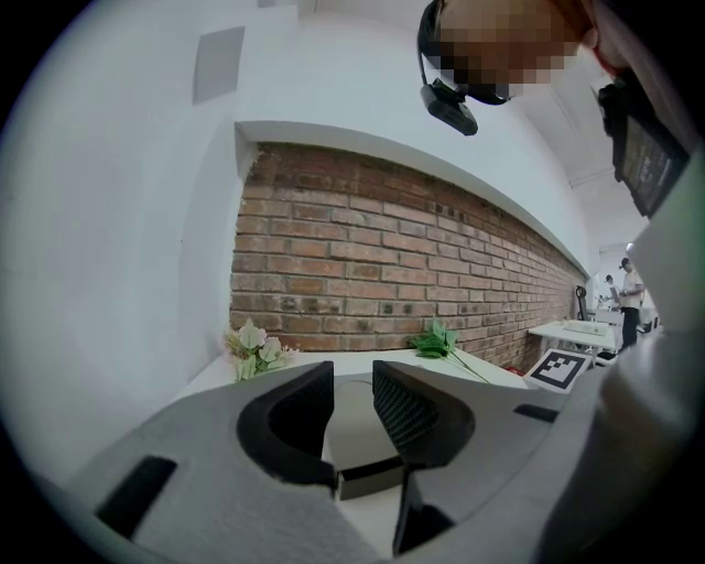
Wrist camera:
What is the depth value of the surface at (372, 434)? A rough figure will do. Don't use digits. Six inches
Distance from the surface at (499, 324) to the surface at (331, 133)? A rough figure will do. Don't use digits. Forty-four inches
what is distance of the surface at (386, 145) to the camera
A rough figure will do. Don't use digits. Seventeen inches
The surface at (440, 203) — depth? A rough figure will do. Don't use digits. Twenty-four inches
Which has more distance from the camera: the surface at (499, 324) or the surface at (446, 142)? The surface at (499, 324)
